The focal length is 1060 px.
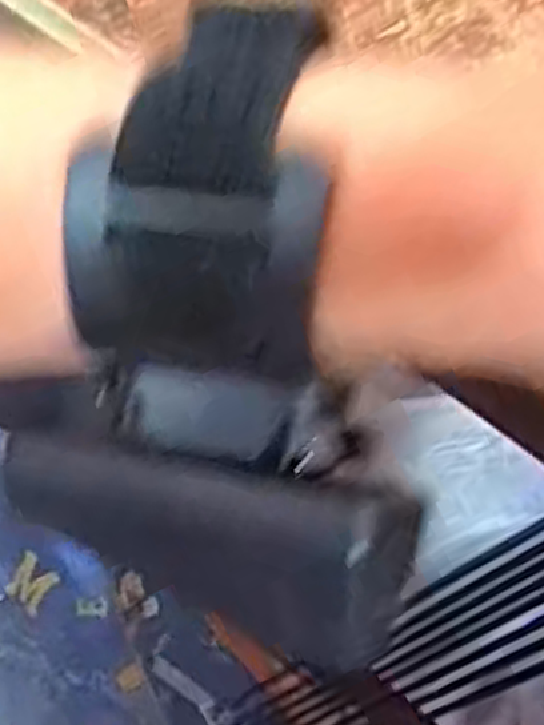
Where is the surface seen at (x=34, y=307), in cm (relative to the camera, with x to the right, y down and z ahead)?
(-3.5, -0.8, 15.5)

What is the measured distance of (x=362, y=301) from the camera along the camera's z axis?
146 millimetres

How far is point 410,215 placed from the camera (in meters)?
0.14

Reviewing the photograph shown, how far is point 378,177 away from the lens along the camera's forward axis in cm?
13.8

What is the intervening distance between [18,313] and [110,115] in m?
0.03

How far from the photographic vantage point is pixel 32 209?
0.477 ft

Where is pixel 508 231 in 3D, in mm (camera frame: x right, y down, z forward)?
(29, -16, 137)

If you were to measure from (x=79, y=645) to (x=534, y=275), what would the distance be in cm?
30.5

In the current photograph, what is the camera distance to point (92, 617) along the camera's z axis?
0.40 m

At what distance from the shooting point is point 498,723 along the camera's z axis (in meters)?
0.92

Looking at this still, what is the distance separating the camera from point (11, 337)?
0.16 meters

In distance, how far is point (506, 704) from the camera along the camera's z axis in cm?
91.8

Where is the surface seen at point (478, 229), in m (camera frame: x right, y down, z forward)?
(0.025, -0.016, 0.138)

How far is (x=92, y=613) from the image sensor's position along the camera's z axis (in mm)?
401
